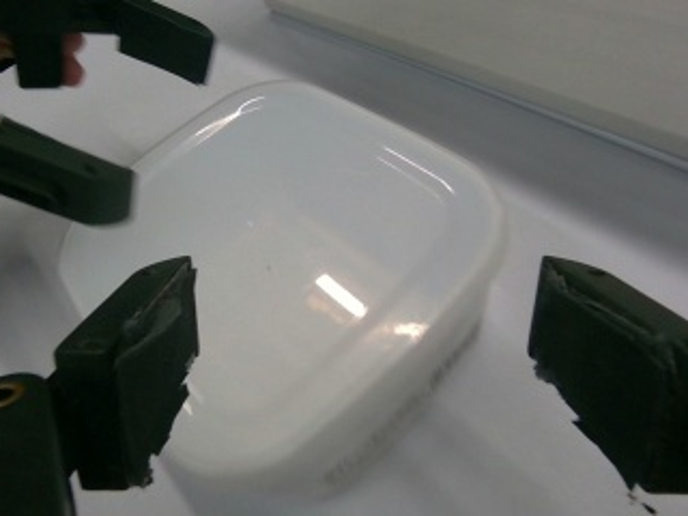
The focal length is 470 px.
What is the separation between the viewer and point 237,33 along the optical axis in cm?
33.2

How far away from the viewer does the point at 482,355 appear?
169 millimetres

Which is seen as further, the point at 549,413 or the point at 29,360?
the point at 29,360

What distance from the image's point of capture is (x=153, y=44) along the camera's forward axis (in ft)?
0.629

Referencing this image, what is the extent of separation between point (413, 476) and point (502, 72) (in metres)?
0.184

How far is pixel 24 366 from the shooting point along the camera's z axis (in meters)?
0.208

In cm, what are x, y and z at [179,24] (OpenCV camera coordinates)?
(-6.7, -9.5, 18.6)

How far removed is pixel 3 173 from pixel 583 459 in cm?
18.8

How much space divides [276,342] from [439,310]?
0.064 meters

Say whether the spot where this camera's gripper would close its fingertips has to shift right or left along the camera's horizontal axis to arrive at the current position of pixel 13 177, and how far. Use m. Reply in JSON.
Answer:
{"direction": "left", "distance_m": 0.094}

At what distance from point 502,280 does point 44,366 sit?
203 millimetres

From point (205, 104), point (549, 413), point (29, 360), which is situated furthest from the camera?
point (205, 104)

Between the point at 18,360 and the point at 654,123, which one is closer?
the point at 654,123

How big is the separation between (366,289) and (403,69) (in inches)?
5.79

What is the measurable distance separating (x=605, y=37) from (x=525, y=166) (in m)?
0.074

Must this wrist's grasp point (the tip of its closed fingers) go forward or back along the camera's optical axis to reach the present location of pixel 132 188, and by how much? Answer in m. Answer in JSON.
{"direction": "forward", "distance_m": 0.020}

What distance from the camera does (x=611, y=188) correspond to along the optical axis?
0.195 meters

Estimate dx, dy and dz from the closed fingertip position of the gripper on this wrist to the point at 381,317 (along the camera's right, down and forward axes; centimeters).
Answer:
(1.0, 1.6, 6.8)

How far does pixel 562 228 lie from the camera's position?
0.624 feet

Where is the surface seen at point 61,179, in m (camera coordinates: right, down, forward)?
(-0.077, -0.022, 0.124)

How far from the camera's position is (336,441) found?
0.534 feet

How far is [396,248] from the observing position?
7.68 inches

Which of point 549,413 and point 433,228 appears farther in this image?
point 433,228

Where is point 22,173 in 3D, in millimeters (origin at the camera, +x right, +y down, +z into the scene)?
(-88, -23, 124)

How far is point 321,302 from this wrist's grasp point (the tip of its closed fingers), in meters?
0.077

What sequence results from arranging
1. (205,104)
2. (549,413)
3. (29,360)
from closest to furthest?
(549,413) < (29,360) < (205,104)

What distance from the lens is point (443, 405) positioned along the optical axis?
16.3 cm
